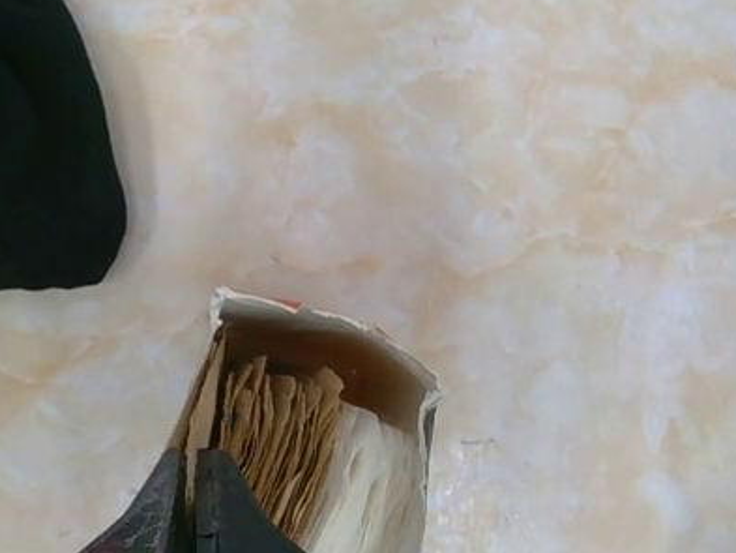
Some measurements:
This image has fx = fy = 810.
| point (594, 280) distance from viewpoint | 0.321 m |
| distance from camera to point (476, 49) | 0.323 m |
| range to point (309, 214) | 0.306 m |
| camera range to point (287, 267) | 0.303 m |
